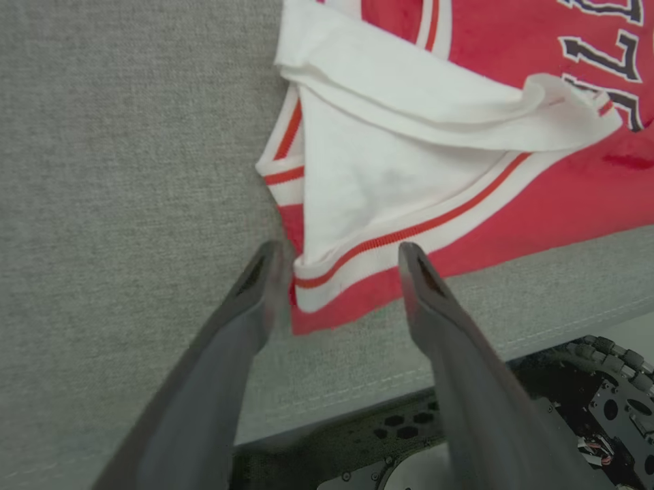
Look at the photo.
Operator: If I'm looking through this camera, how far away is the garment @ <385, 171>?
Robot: 4.6 inches.
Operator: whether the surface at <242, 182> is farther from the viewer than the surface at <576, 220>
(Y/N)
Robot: N.
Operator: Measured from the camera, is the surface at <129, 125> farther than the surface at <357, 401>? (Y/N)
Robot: N.
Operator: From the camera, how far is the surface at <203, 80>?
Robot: 4.5 inches.
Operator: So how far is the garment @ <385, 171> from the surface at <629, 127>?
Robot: 5.8 inches.
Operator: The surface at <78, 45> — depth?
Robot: 4.2 inches.
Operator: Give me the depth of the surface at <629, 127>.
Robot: 6.4 inches.
